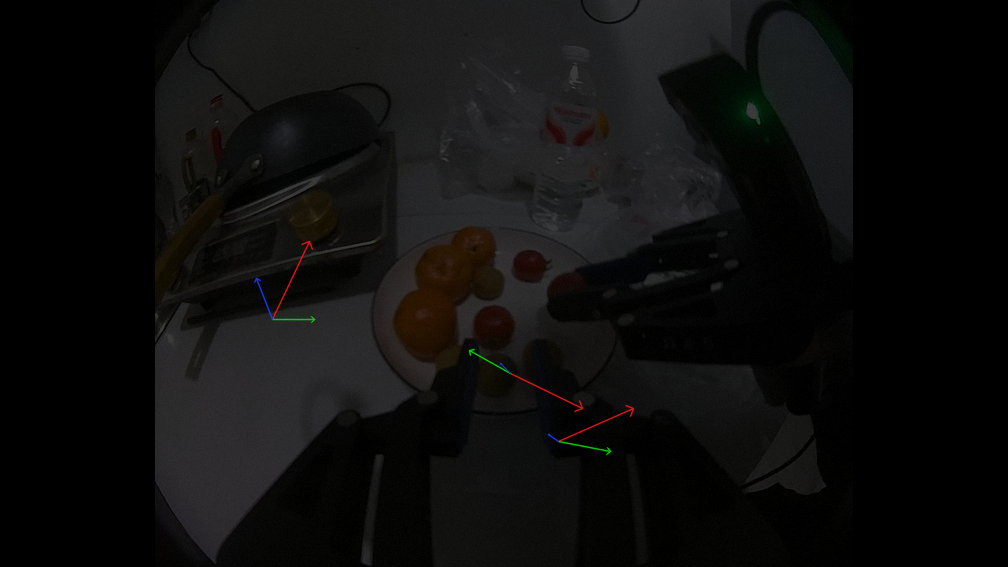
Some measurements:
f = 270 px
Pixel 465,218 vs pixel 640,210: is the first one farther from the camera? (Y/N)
Y

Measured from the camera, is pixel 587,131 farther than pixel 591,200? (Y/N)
N

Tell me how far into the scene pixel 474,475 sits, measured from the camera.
12.1cm

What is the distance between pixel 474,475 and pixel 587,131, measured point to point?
31.2cm

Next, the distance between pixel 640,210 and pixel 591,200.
13.3cm

